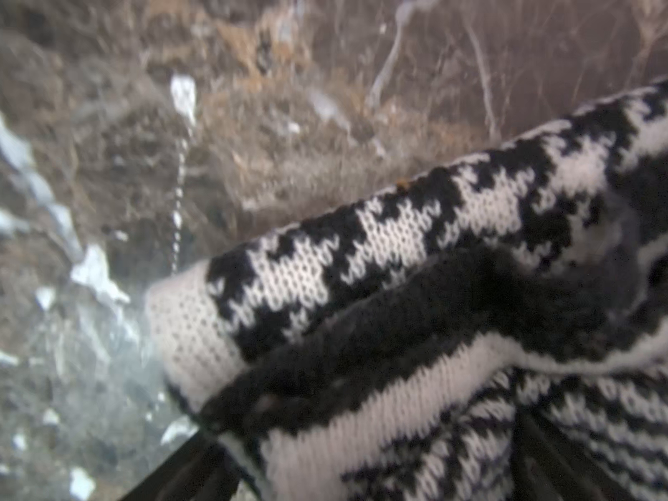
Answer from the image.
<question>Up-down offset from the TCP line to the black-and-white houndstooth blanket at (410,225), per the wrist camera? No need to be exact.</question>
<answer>63 mm up</answer>
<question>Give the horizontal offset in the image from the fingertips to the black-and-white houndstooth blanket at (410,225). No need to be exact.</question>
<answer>8 mm right</answer>
